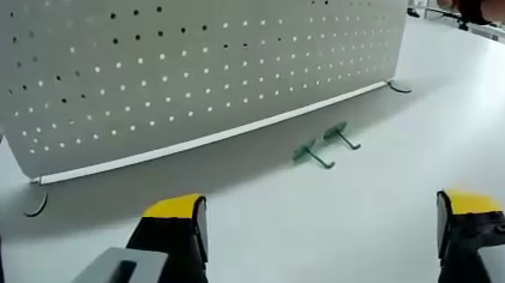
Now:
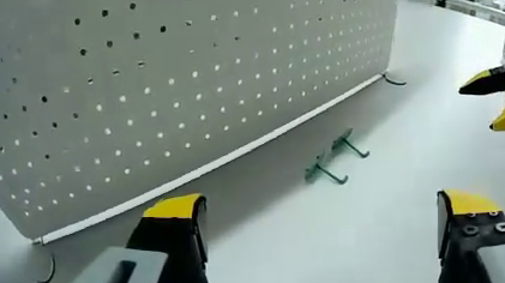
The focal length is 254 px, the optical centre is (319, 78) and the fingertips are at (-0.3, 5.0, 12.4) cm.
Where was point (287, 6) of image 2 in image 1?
[294, 3]
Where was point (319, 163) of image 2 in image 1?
[308, 148]
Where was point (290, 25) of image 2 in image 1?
[296, 20]
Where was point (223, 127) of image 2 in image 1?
[225, 103]
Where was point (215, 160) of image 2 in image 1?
[214, 133]
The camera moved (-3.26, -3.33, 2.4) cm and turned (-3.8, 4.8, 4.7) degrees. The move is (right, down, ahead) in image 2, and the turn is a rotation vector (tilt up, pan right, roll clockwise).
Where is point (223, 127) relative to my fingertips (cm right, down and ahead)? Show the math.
In image 1: (225, 103)
Lens distortion: small
Without the rotation = (225, 103) rotated by (3.8, -4.8, -4.7) degrees = (202, 95)
Shift in y = 95 - 127 = -32 px
Pixels from centre = 95 - 78 = 17 px
Depth = (focal length * move down - pixels from centre * move ahead) / shift = (254 * (-3.33) - 17 * 2.4) / (-32) = (-845.82 - 40.8) / (-32) = -886.62 / (-32) = 27.7 cm
Right of the camera ≈ -11.2 cm
Down from the camera ≈ 5.7 cm
From the fingertips = (right, down, depth) - fingertips = (-11.2, 5.7, 27.7) - (-0.3, 5.0, 12.4) = (-10.9, 0.7, 15.3) cm
Would the fingertips close on that exact spot? no
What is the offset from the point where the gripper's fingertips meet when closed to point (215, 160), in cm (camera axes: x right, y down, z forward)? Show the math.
In image 1: (214, 133)
Lens distortion: large, but it has little effect on this depth
Without the rotation = (214, 133) rotated by (3.8, -4.8, -4.7) degrees = (194, 127)
Shift in y = 127 - 160 = -33 px
Pixels from centre = 127 - 78 = 49 px
Depth = (focal length * move down - pixels from centre * move ahead) / shift = (254 * (-3.33) - 49 * 2.4) / (-33) = (-845.82 - 117.6) / (-33) = -963.42 / (-33) = 29.2 cm
Right of the camera ≈ -13.3 cm
Down from the camera ≈ 10.4 cm
From the fingertips = (right, down, depth) - fingertips = (-13.3, 10.4, 29.2) - (-0.3, 5.0, 12.4) = (-13.0, 5.4, 16.8) cm
Would the fingertips close on that exact spot? no
